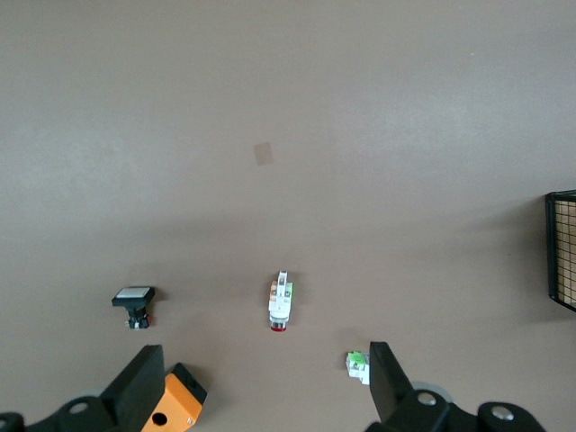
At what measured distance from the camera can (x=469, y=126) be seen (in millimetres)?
476

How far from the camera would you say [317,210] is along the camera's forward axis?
499 millimetres

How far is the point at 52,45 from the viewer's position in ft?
1.562

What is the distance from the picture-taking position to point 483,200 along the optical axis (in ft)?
1.607

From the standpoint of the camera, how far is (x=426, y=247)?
502mm

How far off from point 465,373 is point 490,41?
477 millimetres

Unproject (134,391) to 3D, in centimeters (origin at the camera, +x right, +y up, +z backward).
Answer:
(-5.5, -6.0, -12.2)

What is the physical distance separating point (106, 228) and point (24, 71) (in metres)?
0.242

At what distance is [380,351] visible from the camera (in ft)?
0.451

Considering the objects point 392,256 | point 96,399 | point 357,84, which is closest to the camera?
point 96,399

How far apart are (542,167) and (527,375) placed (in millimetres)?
313

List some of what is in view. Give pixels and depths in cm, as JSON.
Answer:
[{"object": "button", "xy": [281, 303], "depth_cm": 48.5}]

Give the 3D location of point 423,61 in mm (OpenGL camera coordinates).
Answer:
(178, 213, -465)

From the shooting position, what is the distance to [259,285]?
0.518 metres

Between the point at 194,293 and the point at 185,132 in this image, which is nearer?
the point at 185,132

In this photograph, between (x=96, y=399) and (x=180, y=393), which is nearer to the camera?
(x=96, y=399)

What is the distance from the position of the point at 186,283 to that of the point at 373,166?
1.059 feet

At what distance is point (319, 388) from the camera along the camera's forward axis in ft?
1.767
